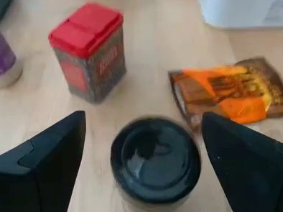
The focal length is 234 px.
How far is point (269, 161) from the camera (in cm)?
6.4
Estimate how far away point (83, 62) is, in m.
0.203
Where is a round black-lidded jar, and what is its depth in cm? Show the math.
Position in the image: (156, 160)
Edges: (110, 160), (200, 160)
Apparent size = 200 - 110 = 90 px
True size: about 4.2 cm
Distance from the camera = focal length * true size / apparent size = 234 * 4.2 / 90 = 10.9 cm
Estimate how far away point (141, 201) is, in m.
0.102
